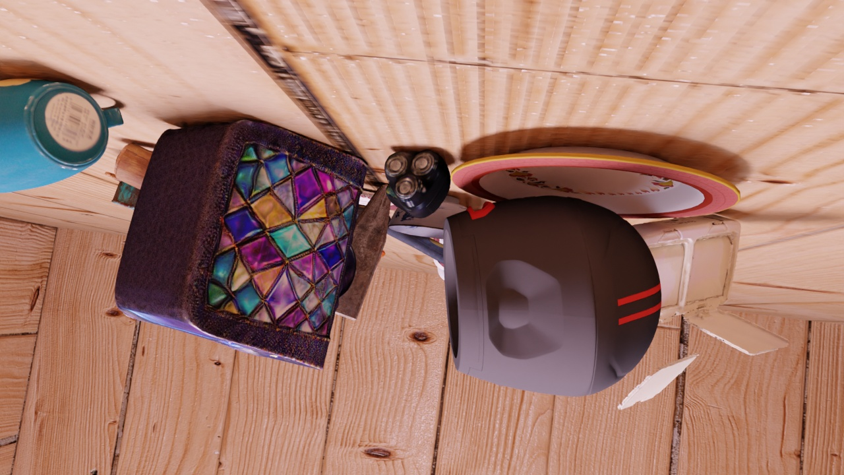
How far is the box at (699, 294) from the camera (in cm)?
57.9
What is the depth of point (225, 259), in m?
0.509
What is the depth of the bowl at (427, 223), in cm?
73.5
